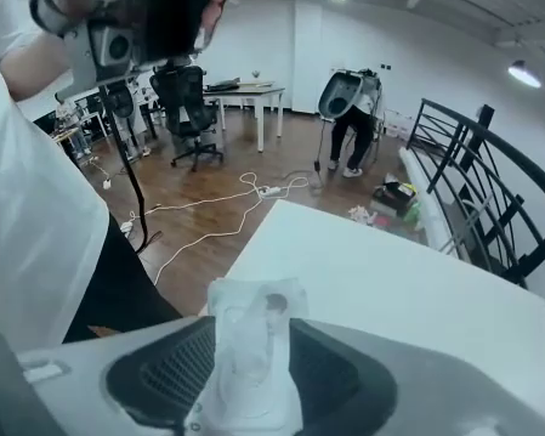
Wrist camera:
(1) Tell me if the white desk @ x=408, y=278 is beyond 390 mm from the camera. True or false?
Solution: False
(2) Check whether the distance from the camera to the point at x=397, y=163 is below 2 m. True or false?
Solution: False
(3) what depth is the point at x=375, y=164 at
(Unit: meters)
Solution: 2.418 m, roughly.
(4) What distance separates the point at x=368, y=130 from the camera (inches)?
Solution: I'd say 67.1 in.
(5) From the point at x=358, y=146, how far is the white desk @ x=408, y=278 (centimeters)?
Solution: The distance is about 196.4 cm.
